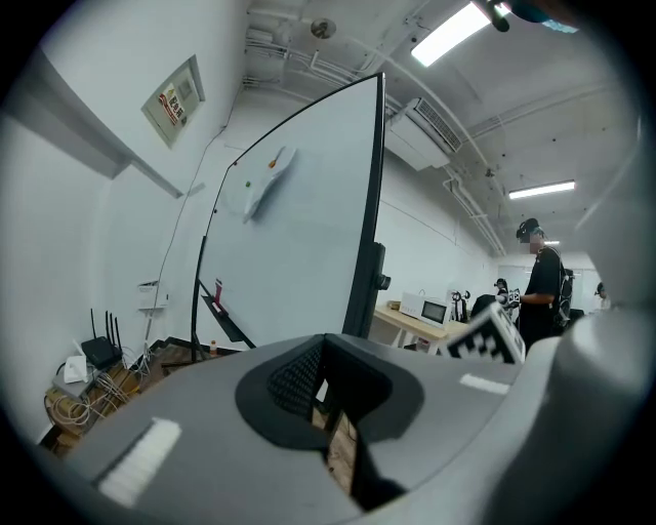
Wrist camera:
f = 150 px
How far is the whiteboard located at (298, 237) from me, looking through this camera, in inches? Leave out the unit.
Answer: 14
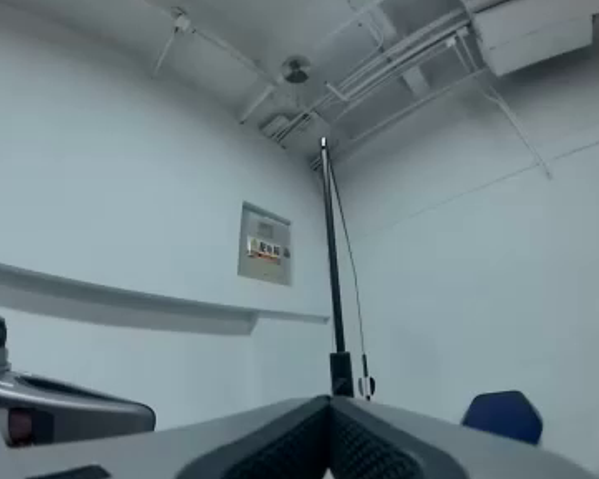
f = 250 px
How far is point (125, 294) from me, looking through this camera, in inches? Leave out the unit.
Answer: 47
